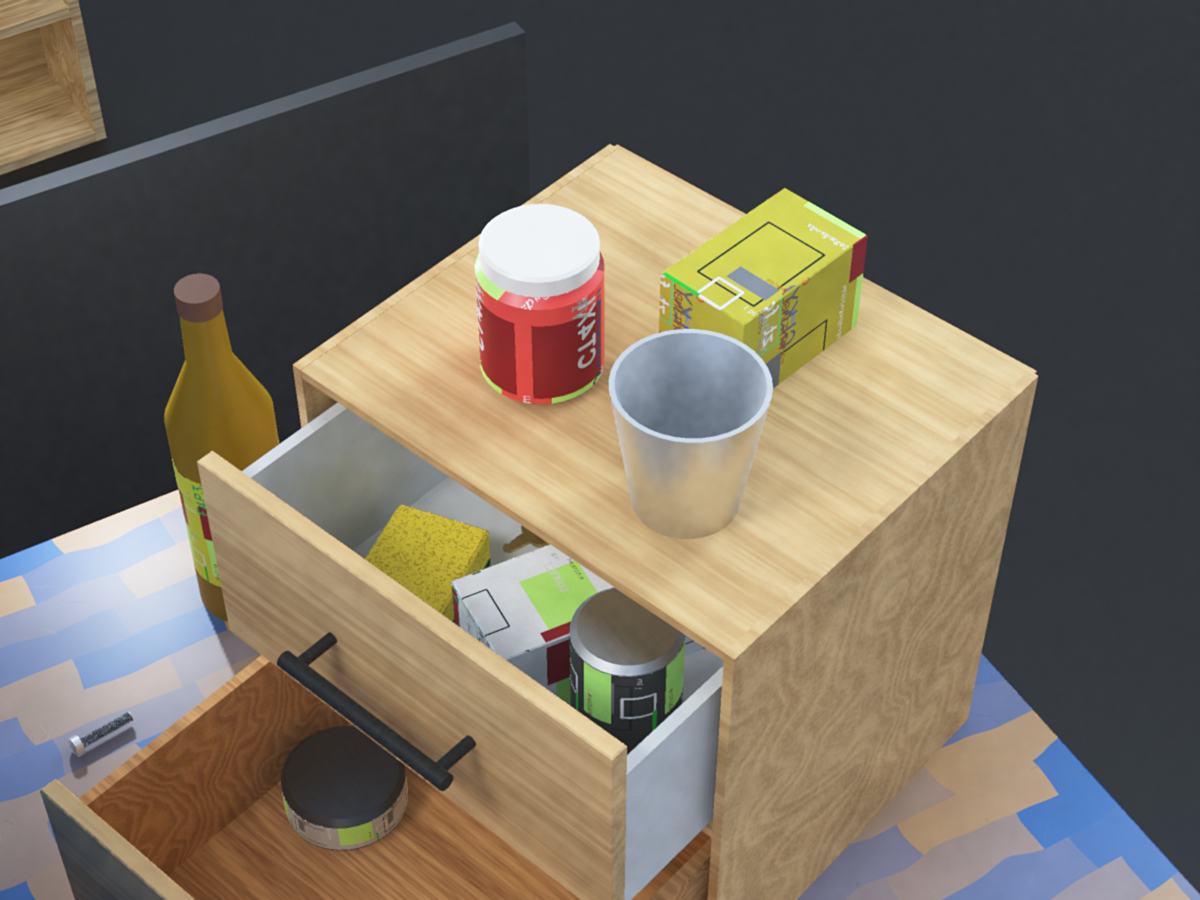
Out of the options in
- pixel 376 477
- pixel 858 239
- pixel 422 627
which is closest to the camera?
pixel 422 627

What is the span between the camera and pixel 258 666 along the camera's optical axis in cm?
138.8

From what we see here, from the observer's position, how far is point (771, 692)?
119.4 centimetres

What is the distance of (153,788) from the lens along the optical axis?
4.456 feet

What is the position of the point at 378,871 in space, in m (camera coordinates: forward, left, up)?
(1.424, 0.149, -0.284)

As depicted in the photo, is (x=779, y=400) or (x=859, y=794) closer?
(x=779, y=400)

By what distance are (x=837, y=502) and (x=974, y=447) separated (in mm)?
104

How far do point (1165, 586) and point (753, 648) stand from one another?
1658 millimetres

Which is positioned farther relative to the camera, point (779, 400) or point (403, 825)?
point (403, 825)

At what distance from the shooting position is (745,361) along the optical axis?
116.8 centimetres

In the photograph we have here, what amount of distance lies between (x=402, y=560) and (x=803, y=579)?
303 mm

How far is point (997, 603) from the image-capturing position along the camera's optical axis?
2.652 m

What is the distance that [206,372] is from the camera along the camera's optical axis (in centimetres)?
143.3

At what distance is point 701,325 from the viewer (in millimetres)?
1236

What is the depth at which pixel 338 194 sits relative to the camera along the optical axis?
1.928 metres

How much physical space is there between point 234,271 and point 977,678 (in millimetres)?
786

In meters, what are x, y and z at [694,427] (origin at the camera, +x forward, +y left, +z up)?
(1.213, -0.054, 0.013)
